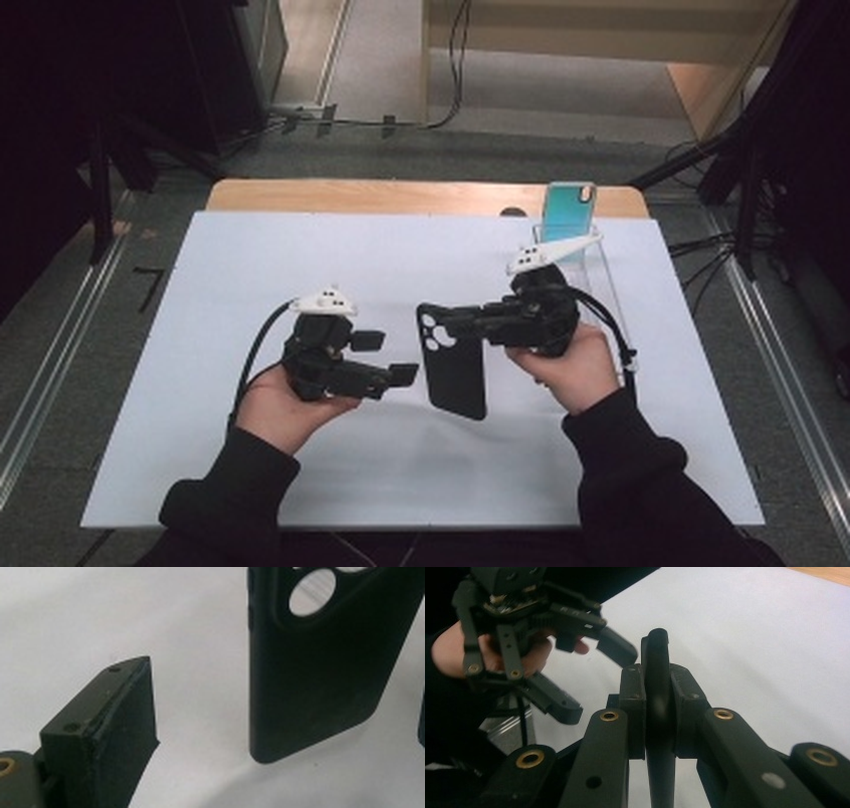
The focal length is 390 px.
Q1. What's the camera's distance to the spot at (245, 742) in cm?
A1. Along the camera's viewing axis, the spot at (245, 742) is 23.5 centimetres out.

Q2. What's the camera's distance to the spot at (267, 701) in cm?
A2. Along the camera's viewing axis, the spot at (267, 701) is 16.6 centimetres out.

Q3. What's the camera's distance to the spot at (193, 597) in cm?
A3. Along the camera's viewing axis, the spot at (193, 597) is 28.3 centimetres out.

